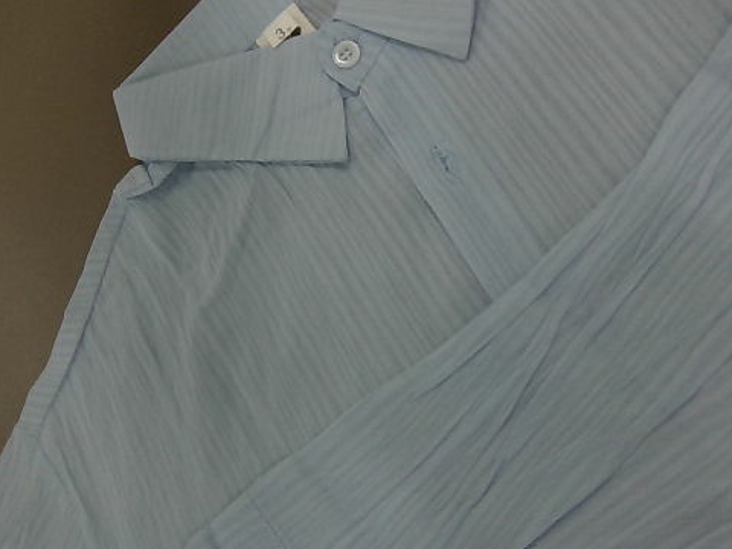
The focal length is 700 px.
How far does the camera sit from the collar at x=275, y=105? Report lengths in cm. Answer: Roughly 31.8 cm from the viewpoint.
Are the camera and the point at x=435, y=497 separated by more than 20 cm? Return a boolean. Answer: True
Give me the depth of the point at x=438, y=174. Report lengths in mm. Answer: Estimated at 282 mm.
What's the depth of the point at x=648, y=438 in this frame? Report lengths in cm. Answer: The point at x=648, y=438 sits about 24.6 cm away.
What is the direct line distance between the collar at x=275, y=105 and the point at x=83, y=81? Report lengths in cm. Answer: approx 12.7 cm
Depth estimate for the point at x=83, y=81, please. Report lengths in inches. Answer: It's 14.6 in away.
